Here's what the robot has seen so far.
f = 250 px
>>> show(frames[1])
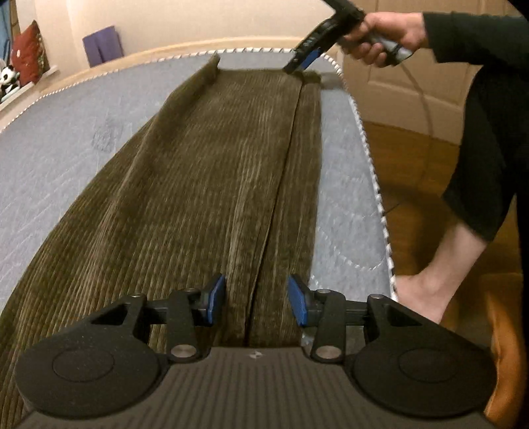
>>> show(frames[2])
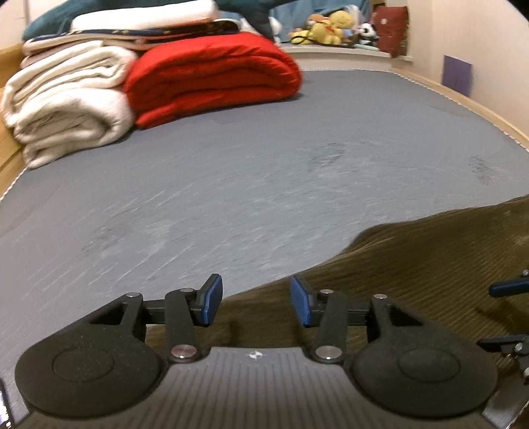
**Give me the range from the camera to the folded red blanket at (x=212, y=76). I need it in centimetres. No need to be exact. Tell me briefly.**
Roughly 68cm.

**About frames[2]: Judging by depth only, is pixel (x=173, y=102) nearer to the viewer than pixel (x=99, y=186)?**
no

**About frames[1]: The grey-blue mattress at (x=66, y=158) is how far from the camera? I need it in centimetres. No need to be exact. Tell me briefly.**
32cm, roughly.

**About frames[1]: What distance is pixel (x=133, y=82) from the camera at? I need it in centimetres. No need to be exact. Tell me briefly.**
Estimated at 57cm.

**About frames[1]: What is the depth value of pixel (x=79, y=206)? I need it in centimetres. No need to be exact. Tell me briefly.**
20cm.

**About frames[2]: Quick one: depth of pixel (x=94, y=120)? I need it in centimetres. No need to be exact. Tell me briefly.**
About 65cm.

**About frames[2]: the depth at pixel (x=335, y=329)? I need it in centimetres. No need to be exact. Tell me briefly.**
Estimated at 7cm.

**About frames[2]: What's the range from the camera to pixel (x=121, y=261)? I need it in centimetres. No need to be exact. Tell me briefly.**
It's about 34cm away.

